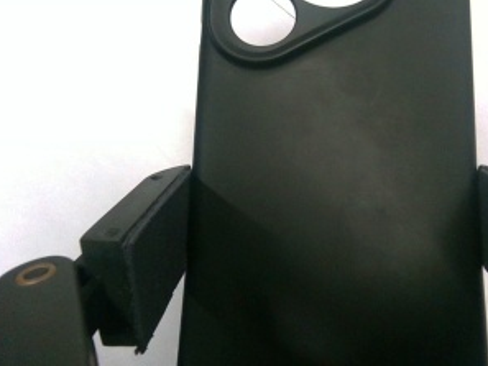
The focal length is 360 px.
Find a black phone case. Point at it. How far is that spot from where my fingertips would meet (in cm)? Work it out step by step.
Where the fingertips would meet: pixel (326, 196), depth: about 11.2 cm
Black phone case: pixel (334, 279), depth: about 8.0 cm
Forward = object depth - fingertip depth = 8.0 - 11.2 = -3.2 cm
Right of the fingertips: about -0.1 cm
Down from the fingertips: about 1.6 cm
Straight-line distance = sqrt(forward^2 + right^2 + down^2) = sqrt((-3.2)^2 + (-0.1)^2 + 1.6^2) = 3.6 cm
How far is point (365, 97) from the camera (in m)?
0.085
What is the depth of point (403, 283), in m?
0.080
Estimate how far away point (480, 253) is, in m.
0.085
